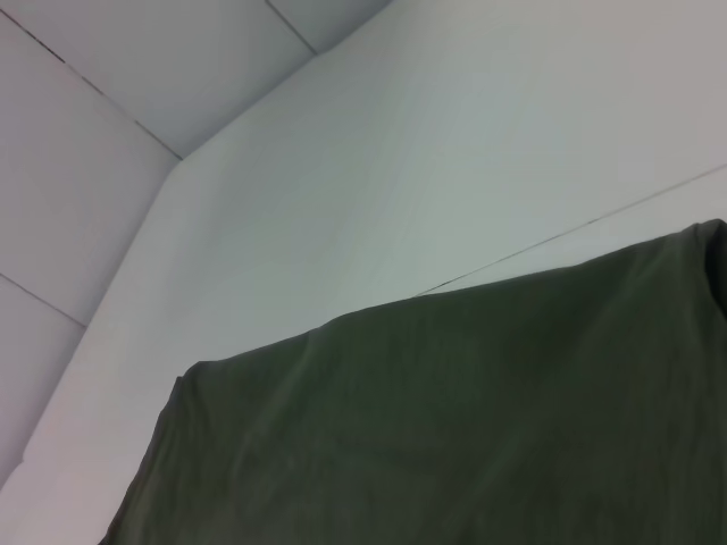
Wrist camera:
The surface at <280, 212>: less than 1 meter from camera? yes
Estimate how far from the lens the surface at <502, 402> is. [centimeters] 37.5 centimeters
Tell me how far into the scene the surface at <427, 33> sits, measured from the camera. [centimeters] 78.6 centimeters
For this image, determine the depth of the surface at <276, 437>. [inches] 20.3 inches
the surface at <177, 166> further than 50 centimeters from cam yes
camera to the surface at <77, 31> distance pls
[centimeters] 108.7 centimeters
